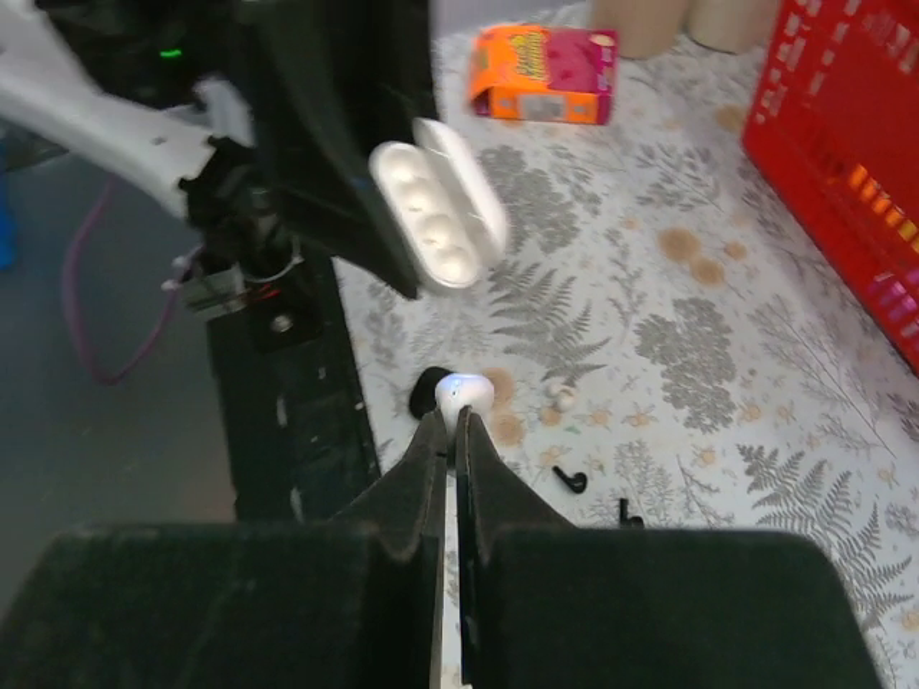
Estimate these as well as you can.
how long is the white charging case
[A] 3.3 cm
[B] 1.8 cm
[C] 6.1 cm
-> [C] 6.1 cm
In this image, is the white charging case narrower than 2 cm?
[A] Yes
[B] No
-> [B] No
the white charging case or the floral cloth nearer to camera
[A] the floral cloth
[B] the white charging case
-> [B] the white charging case
